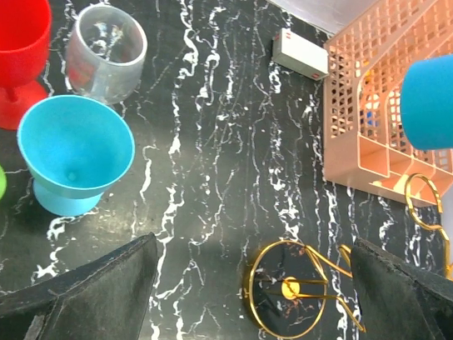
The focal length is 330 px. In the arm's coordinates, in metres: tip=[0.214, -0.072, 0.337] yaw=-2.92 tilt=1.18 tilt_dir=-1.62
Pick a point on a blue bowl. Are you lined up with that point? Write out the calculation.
Blue bowl: pixel (76, 145)
Going straight down, the gripper lands at: (114, 264)
Offset right in the image: about -0.066 m
Offset up in the image: about 0.112 m
Image right, in the arm's axes = (cos(yaw), sin(yaw)) = (cos(-2.92), sin(-2.92)) = (-0.976, -0.220)
Image up, in the arm's axes = (-sin(yaw), cos(yaw)) = (0.220, -0.976)
Move = offset right * image right + offset up * image up = -0.066 * (-0.976, -0.220) + 0.112 * (0.220, -0.976) = (0.089, -0.095) m
Target = tip + move = (0.214, -0.072) + (0.089, -0.095) = (0.303, -0.167) m
Length of the move = sqrt(0.089^2 + (-0.095)^2) = 0.130 m
Lined up (within 0.02 m)? 0.130 >= 0.02, so no
